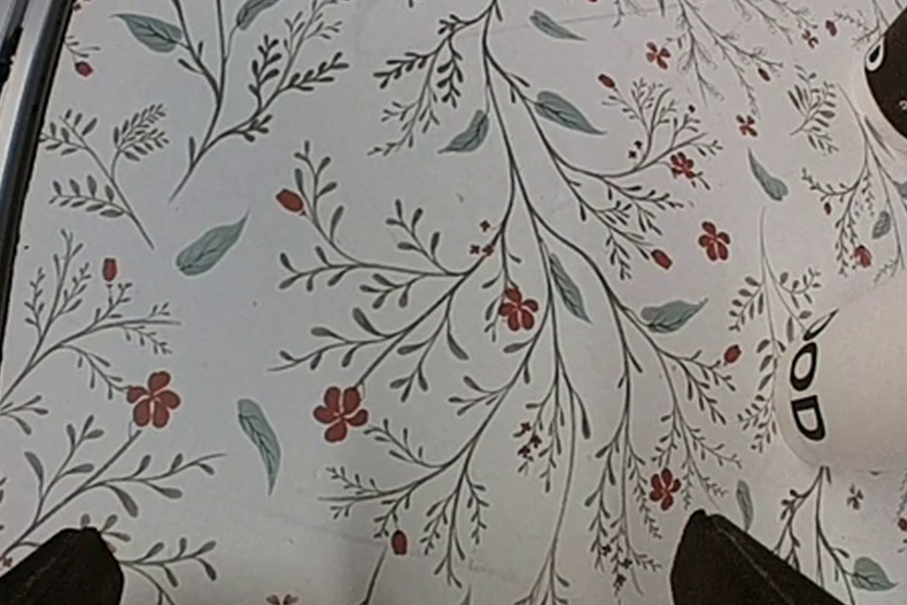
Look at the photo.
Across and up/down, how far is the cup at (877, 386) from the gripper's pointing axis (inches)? Right by 6.4 in / down by 1.5 in
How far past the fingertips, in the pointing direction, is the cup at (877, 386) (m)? 0.077 m
